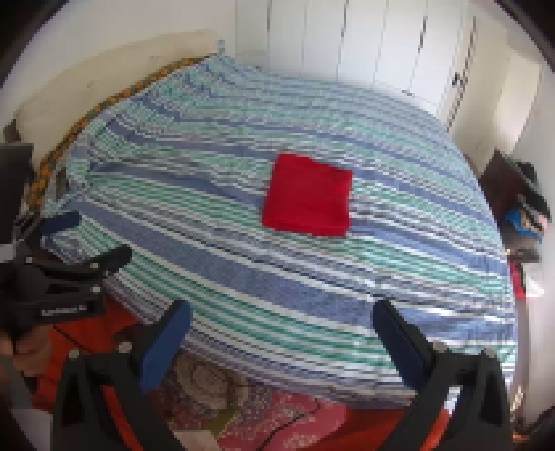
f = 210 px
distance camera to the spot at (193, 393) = 599 mm
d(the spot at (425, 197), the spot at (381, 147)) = 272 mm
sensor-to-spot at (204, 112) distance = 819 mm
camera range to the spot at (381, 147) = 692 mm
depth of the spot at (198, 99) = 880 mm
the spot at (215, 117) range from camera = 782 mm
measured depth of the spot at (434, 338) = 305 mm
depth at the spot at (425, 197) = 541 mm
